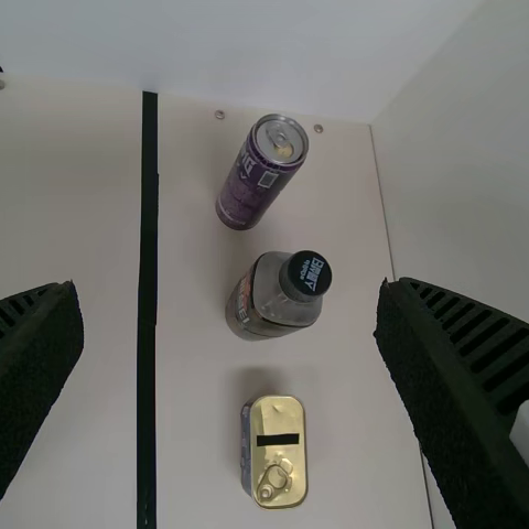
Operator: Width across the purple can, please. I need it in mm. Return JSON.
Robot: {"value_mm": 53}
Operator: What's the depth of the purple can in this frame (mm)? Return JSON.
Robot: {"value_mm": 390}
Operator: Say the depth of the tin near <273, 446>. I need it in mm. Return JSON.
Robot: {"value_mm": 410}
